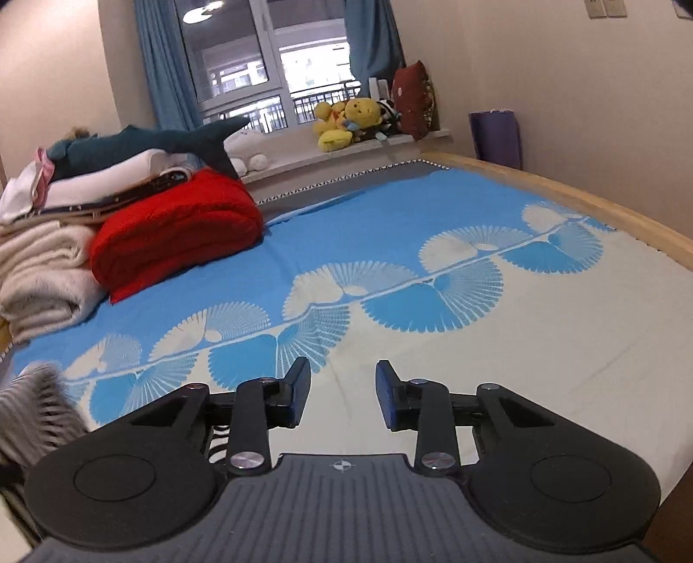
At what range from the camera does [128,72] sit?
1104 millimetres

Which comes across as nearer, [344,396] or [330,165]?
[344,396]

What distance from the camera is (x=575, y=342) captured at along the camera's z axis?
1.183 feet

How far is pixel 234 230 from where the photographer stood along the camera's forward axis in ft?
2.92

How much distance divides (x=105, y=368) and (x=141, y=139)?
764mm

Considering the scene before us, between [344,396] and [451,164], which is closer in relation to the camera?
[344,396]

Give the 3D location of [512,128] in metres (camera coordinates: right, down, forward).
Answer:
(0.735, -0.707, 1.154)

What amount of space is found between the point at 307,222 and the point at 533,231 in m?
0.67

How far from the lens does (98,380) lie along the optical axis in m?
0.52

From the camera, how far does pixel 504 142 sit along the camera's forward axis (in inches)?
46.49

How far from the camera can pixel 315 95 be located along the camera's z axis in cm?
195.8

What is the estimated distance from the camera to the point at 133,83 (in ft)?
3.87

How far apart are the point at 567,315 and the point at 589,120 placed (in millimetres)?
925

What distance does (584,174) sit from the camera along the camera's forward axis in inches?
36.27

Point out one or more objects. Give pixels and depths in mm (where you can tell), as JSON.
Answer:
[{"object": "dark teal shark plush", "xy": [143, 143], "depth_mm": 854}, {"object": "striped garment", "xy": [39, 416]}]

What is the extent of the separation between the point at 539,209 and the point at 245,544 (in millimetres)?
902

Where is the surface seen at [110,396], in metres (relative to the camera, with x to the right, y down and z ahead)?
(-0.443, 0.202, 0.474)

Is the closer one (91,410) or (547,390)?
(547,390)
